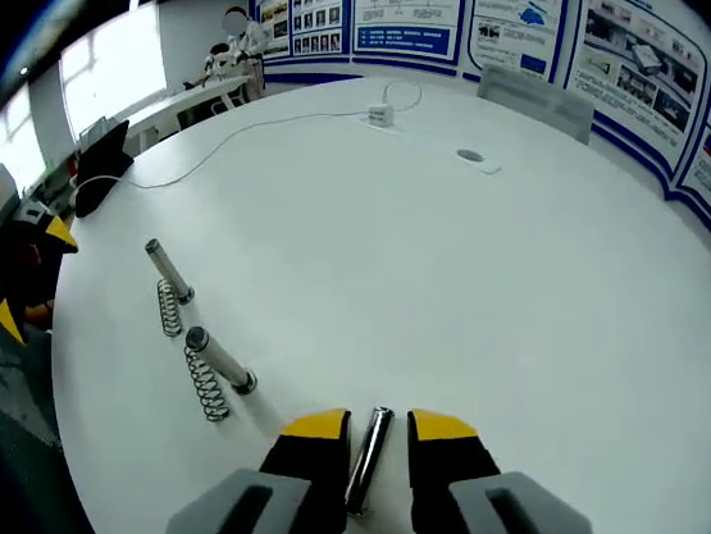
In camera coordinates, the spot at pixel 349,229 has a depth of 23.0 centimeters.
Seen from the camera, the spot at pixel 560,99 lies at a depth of 58.0 centimeters.
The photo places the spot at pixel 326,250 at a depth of 21.4 centimeters.
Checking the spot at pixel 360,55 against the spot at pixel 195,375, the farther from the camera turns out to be the spot at pixel 360,55.
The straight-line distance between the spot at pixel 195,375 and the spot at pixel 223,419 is 3.6 centimeters.
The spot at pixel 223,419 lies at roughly 12.5 centimeters from the camera.
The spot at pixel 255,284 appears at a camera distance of 19.2 centimeters.
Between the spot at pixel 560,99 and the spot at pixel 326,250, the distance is 97.1 centimeters.
